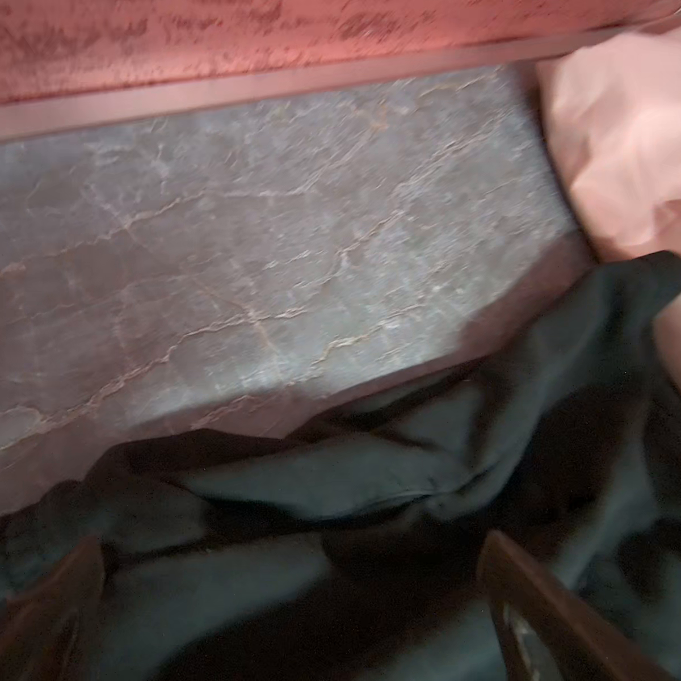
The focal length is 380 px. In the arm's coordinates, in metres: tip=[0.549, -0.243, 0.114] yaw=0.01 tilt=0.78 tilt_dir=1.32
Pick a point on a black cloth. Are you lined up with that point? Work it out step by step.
Black cloth: at (290, 557)
Going straight down, the gripper lands at: (245, 518)
Gap right in the picture ≈ 0.017 m
Gap up in the picture ≈ -0.013 m
Picture right, in the arm's axes = (cos(yaw), sin(yaw)) = (cos(0.01), sin(0.01)) = (1.000, 0.010)
Picture up, in the arm's axes = (-sin(yaw), cos(yaw)) = (-0.010, 1.000)
Move = gap right × picture right + gap up × picture up = 0.017 × (1.000, 0.010) + (-0.013) × (-0.010, 1.000) = (0.017, -0.013) m
Goal = tip + move = (0.549, -0.243) + (0.017, -0.013) = (0.566, -0.256) m
Length of the move = √(0.017² + (-0.013)²) = 0.021 m
Lined up (within 0.02 m)? 0.021 ≥ 0.02, so no
